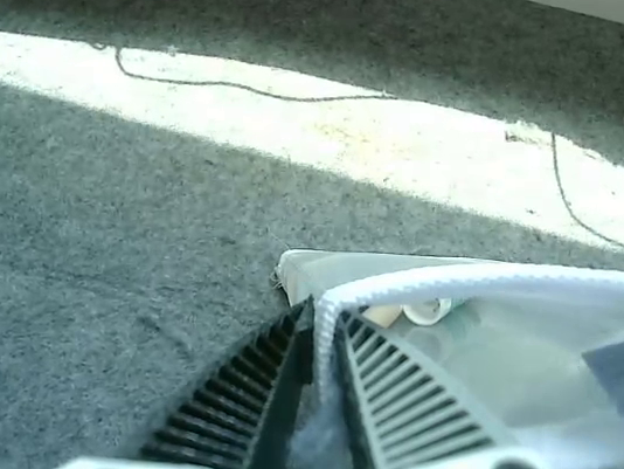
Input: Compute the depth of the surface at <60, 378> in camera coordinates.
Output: 28.4 cm.
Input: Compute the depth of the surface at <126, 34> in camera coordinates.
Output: 37.3 cm.
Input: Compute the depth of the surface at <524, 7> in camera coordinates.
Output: 41.2 cm.
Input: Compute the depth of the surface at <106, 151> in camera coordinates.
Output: 33.8 cm.
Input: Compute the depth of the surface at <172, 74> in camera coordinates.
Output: 36.3 cm.
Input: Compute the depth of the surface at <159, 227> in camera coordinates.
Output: 32.1 cm.
